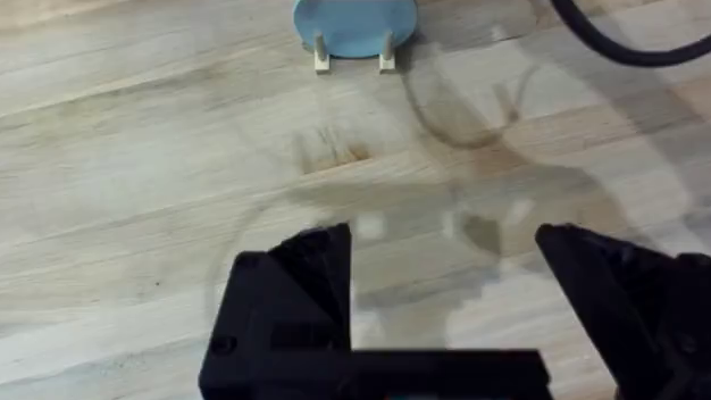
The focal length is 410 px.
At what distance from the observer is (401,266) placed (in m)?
0.438

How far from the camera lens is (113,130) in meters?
0.441

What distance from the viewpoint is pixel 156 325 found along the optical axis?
0.433 m

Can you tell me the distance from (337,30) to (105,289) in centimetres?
35.8

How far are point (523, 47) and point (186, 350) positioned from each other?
482 millimetres

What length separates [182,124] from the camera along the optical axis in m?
0.442

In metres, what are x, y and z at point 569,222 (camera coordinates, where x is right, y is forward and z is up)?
(0.227, 0.441, -0.024)

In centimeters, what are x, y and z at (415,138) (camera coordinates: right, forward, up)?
(6.4, 44.4, 6.6)

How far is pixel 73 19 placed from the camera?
0.446m

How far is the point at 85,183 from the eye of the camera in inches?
17.26

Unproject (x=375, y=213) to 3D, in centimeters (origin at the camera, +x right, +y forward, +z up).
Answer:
(2.1, 44.0, -1.4)

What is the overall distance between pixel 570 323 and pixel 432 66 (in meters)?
0.309

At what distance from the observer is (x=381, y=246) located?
0.438 meters

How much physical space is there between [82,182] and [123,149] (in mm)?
56

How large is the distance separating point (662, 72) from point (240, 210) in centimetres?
47.7

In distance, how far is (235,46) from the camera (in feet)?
1.465

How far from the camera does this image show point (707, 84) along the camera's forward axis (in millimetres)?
449

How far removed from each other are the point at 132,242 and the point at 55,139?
13.9 centimetres
